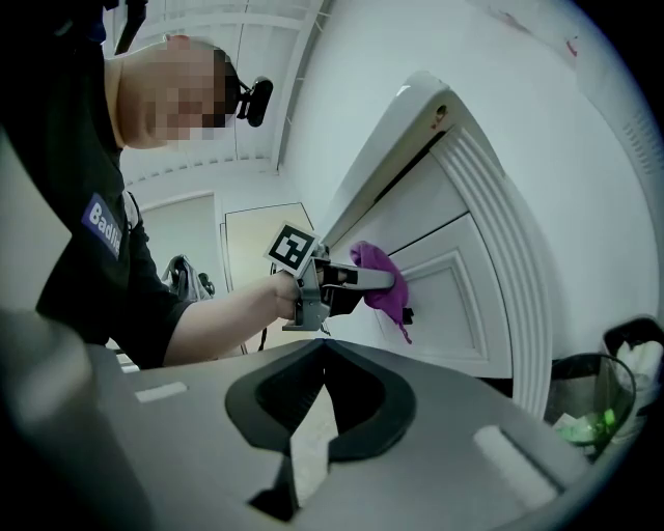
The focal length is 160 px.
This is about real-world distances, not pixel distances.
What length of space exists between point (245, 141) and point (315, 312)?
107.27 inches

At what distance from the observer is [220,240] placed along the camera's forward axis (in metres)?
1.723

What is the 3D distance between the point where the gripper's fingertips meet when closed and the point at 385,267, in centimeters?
16.5

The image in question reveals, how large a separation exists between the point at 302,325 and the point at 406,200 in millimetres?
246

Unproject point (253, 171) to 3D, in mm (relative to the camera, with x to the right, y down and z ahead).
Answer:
(-1252, -1488, 2165)

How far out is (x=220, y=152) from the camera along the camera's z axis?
177.6 cm

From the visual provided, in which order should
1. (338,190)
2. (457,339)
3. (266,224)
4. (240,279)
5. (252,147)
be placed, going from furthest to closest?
(252,147)
(266,224)
(240,279)
(338,190)
(457,339)

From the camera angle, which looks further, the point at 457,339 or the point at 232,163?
the point at 232,163

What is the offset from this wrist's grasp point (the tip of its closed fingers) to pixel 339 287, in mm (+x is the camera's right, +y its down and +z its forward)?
(20, -17, 128)

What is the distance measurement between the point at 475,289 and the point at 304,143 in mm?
1919

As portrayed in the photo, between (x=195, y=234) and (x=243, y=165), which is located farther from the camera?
(x=243, y=165)

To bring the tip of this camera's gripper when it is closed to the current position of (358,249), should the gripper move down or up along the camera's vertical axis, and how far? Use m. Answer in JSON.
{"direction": "up", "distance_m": 0.078}

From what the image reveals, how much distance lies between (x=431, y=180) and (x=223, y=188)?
8.838ft

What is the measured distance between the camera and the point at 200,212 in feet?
6.185

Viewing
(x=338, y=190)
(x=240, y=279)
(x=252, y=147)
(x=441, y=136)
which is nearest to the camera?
(x=441, y=136)

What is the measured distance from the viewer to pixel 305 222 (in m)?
1.759

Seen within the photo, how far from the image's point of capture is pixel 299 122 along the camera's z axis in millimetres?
1434

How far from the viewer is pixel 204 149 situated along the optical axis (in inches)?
62.96

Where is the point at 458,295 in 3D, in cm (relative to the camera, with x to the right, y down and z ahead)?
(17.2, 4.2, 17.7)

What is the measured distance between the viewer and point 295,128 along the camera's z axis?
5.122ft

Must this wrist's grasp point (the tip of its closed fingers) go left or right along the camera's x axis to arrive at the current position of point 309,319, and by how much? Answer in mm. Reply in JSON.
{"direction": "left", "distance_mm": 25}

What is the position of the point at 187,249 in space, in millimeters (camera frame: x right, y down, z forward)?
(-1960, -196, 1686)

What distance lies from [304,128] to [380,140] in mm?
1803

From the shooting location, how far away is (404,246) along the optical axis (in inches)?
9.58

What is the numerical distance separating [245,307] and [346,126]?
3.980 feet

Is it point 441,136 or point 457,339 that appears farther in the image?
point 457,339

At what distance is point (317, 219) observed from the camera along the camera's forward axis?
5.179ft
